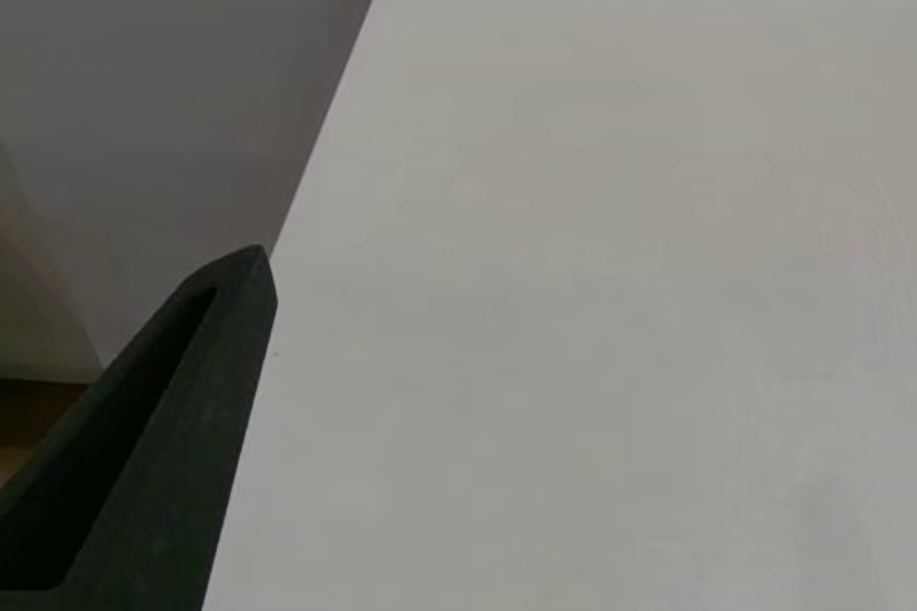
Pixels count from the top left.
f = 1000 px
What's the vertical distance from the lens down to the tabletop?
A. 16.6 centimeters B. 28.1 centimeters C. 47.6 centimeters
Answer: B
